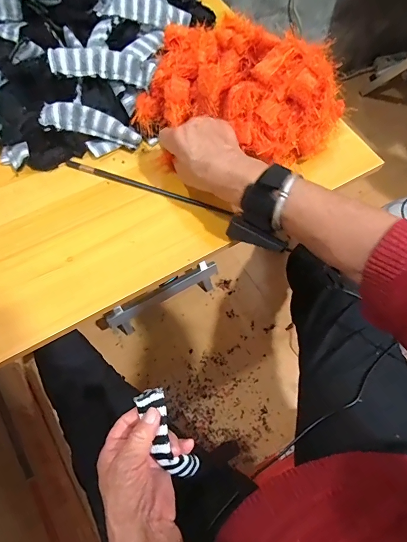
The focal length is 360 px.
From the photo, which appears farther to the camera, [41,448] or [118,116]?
[41,448]

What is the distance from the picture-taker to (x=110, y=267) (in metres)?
0.420

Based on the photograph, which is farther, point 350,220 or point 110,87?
point 110,87

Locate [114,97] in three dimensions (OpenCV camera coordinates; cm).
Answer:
(-11.4, -22.3, 45.8)

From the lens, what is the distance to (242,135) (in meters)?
0.431

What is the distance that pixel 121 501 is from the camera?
306mm

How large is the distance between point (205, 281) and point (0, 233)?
1.799 ft

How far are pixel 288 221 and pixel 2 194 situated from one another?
1.145ft

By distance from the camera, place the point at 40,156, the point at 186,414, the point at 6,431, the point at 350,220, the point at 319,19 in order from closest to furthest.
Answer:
the point at 350,220, the point at 40,156, the point at 6,431, the point at 186,414, the point at 319,19

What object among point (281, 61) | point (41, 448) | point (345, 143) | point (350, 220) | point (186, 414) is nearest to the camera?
point (350, 220)

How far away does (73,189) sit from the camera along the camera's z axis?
0.447 meters

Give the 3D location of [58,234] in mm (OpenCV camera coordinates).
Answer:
(-172, -43, 423)

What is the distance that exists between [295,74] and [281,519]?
1.474 ft

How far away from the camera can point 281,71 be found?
402mm

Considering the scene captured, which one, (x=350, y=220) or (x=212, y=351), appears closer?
(x=350, y=220)

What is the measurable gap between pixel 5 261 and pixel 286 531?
39.0 centimetres

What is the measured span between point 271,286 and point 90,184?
59.7 centimetres

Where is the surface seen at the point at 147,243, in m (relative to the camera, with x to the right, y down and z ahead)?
(-0.068, -0.033, 0.431)

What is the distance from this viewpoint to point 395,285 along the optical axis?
0.964 feet

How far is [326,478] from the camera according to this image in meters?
0.341

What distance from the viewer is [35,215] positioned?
43.4cm

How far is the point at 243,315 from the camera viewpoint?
894mm

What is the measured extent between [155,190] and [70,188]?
106mm
